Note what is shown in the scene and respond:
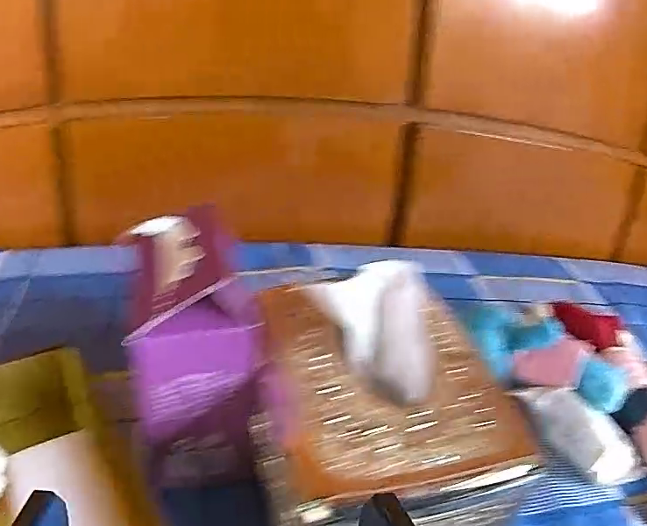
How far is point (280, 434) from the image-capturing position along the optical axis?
0.239m

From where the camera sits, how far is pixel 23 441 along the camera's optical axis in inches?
12.15

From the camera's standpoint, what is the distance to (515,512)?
237 mm

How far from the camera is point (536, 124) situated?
2.093 feet

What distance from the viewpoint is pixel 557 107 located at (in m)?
0.633

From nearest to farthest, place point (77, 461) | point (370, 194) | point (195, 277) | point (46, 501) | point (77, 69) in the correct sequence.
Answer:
point (46, 501) → point (195, 277) → point (77, 461) → point (77, 69) → point (370, 194)

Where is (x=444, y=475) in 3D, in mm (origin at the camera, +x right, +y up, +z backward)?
(53, -86, -210)

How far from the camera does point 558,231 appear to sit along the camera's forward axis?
72.1 centimetres

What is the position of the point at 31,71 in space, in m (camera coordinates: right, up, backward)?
(-0.284, 0.210, -0.473)

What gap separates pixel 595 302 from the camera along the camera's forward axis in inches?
24.03

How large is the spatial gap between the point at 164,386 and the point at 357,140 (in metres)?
0.415

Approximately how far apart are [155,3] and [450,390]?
45.0cm

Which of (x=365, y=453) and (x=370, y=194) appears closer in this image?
(x=365, y=453)

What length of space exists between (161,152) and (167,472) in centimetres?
36.7

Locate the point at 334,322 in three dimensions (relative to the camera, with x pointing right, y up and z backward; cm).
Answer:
(0.6, -3.2, -29.4)

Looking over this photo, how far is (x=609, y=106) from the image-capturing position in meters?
0.648

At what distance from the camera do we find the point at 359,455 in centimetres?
21.6

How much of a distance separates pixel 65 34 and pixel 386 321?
432 millimetres

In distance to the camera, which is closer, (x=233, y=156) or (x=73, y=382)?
(x=73, y=382)

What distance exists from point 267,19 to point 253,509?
1.486ft

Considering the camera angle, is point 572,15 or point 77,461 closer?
point 77,461

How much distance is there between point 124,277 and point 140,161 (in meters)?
0.132

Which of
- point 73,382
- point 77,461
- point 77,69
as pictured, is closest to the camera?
point 77,461
